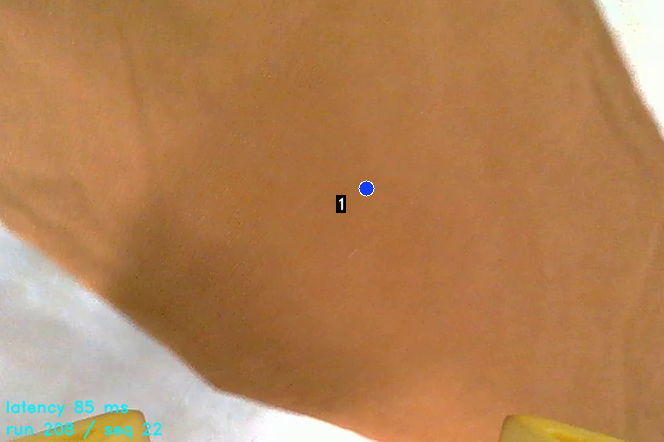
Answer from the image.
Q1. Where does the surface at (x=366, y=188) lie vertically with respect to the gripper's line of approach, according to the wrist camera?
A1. up by 0.5 inches

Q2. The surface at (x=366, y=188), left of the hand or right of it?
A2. right

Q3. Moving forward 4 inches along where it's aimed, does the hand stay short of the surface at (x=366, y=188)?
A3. yes

